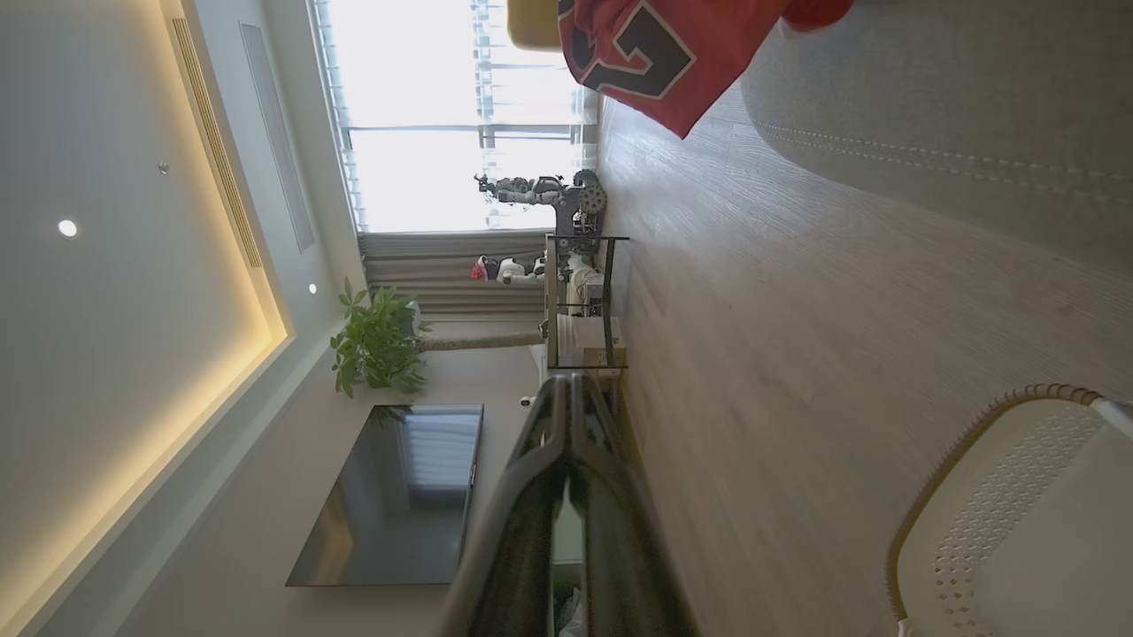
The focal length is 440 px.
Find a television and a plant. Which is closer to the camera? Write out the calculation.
Television: pixel (398, 495), depth ≈ 259.5 cm
Plant: pixel (381, 340), depth ≈ 369.0 cm
Depths: 259.5 < 369.0
Answer: television
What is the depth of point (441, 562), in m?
2.203
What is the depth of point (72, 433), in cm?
190.5
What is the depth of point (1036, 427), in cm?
31.8
